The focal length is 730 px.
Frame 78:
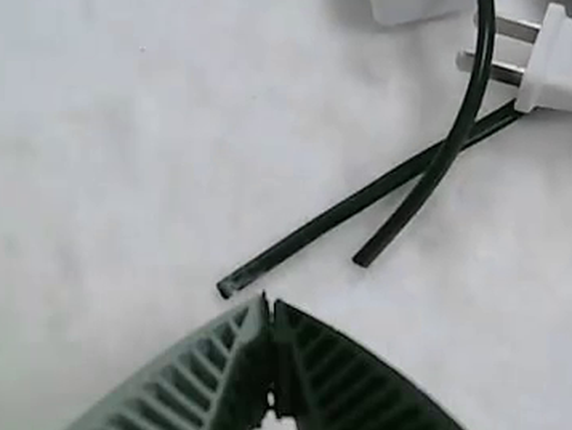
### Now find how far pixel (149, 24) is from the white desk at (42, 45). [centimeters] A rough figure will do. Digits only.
3

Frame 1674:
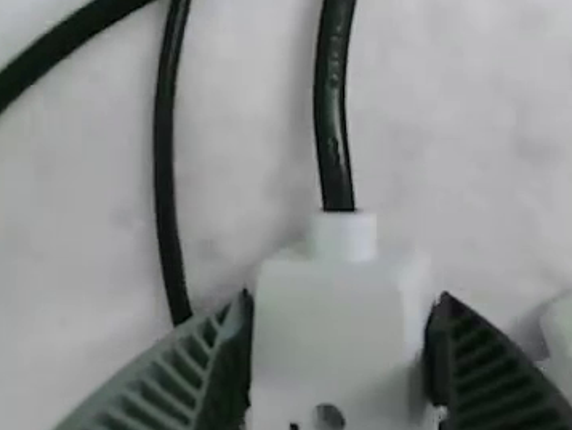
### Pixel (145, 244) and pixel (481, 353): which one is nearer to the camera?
pixel (481, 353)

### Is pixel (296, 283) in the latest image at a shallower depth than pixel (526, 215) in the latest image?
Yes

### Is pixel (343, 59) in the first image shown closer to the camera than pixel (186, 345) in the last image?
No

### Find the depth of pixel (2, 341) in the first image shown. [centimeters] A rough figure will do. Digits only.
16

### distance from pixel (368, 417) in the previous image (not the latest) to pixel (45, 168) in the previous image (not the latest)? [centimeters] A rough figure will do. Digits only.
10

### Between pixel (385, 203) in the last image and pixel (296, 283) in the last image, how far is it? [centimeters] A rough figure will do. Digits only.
3

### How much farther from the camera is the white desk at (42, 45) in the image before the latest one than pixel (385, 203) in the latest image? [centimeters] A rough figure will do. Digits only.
3

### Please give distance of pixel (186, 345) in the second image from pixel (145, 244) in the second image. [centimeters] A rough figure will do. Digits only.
5

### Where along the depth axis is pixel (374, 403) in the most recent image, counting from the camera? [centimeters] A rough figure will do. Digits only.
12

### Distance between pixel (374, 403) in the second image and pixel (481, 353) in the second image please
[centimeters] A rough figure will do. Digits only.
2

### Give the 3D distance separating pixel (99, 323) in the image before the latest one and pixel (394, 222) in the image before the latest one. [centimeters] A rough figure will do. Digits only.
7

